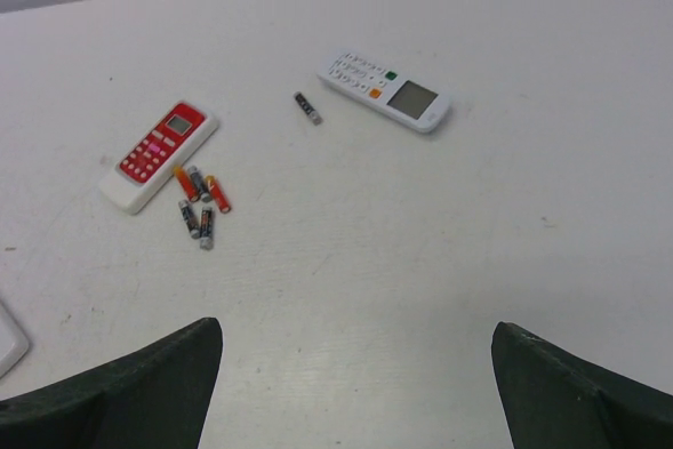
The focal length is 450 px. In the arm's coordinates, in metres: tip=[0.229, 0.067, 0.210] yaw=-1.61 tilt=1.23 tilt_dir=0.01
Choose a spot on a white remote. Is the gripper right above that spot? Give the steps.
White remote: pixel (367, 80)
Going straight down, the gripper lands at: (398, 393)
Gap right in the image ≈ -0.021 m
Gap up in the image ≈ 0.294 m
Image right, in the arm's axes = (cos(yaw), sin(yaw)) = (cos(-1.61), sin(-1.61)) = (-0.039, -0.999)
Image up, in the arm's axes = (-sin(yaw), cos(yaw)) = (0.999, -0.039)
Move = gap right · image right + gap up · image up = -0.021 · (-0.039, -0.999) + 0.294 · (0.999, -0.039) = (0.295, 0.010) m
Target = tip + move = (0.229, 0.067) + (0.295, 0.010) = (0.524, 0.077) m
Distance to move = √(0.295² + 0.010²) = 0.295 m
Lined up (within 0.02 m)? 0.295 ≥ 0.02, so no
